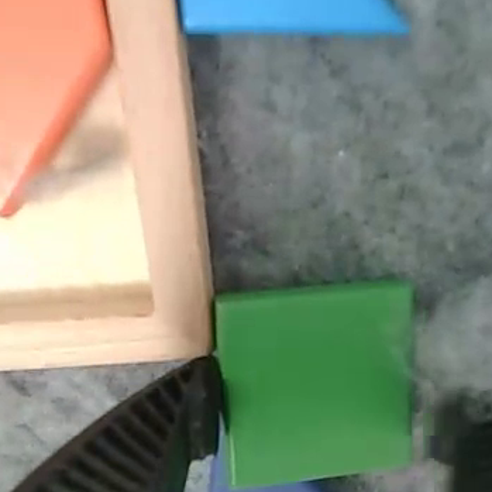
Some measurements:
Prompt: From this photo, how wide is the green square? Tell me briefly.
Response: For the green square, the width is 0.035 meters.

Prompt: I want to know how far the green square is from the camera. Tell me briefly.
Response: Seen from the camera, the green square lies at a depth of 0.117 meters.

